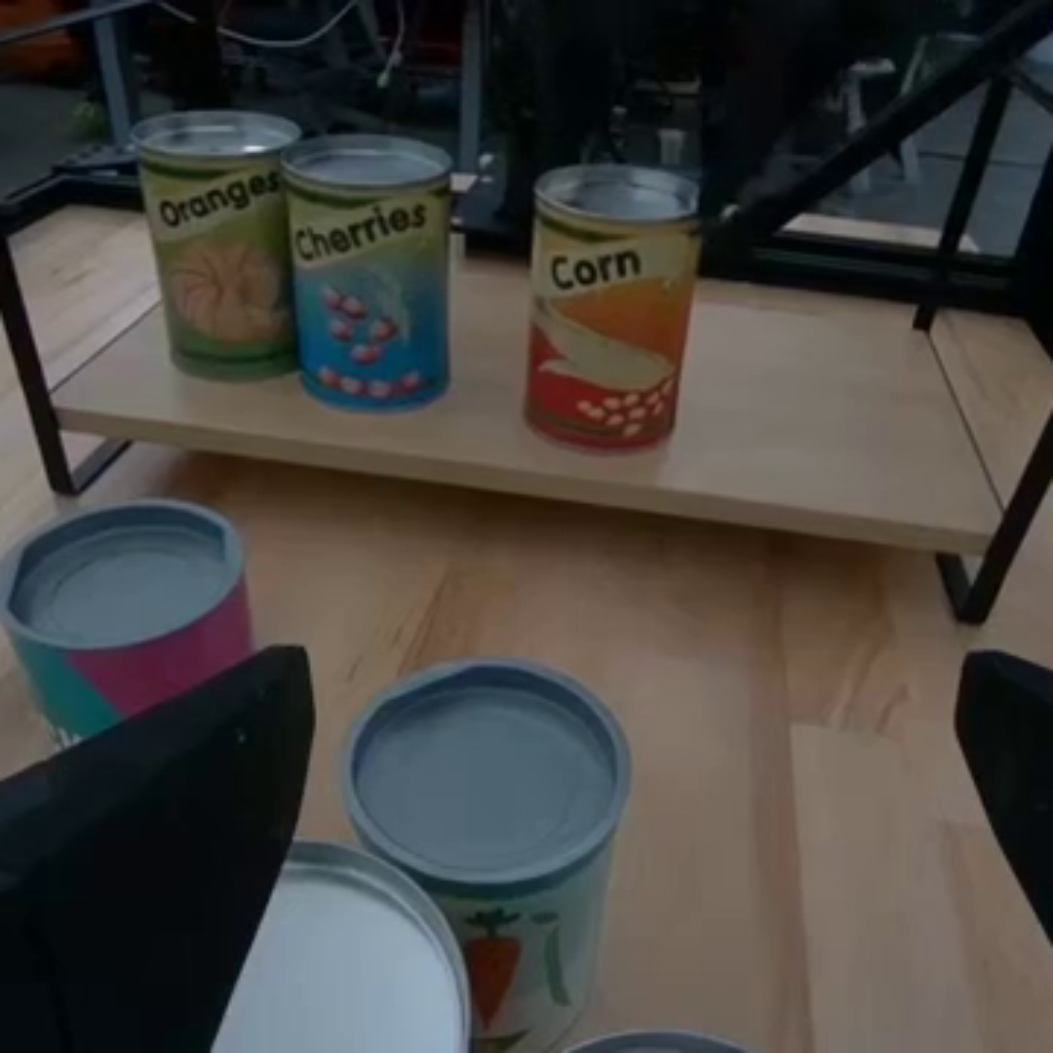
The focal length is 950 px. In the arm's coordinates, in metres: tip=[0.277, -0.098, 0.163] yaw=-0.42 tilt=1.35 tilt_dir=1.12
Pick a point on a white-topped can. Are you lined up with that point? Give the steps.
White-topped can: pixel (343, 966)
Spot straight below the gripper: below the picture
Error right in the picture ~ -0.038 m
Error up in the picture ~ 0.010 m
Picture right, in the arm's axes = (cos(yaw), sin(yaw)) = (cos(-0.42), sin(-0.42)) = (0.913, -0.408)
Picture up, in the arm's axes = (-sin(yaw), cos(yaw)) = (0.408, 0.913)
Move = error right * picture right + error up * picture up = -0.038 * (0.913, -0.408) + 0.010 * (0.408, 0.913) = (-0.031, 0.025) m
Target = tip + move = (0.277, -0.098) + (-0.031, 0.025) = (0.246, -0.073) m
Length of the move = sqrt((-0.031)**2 + 0.025**2) = 0.040 m
Lined up (within 0.02 m)? 0.040 >= 0.02, so no
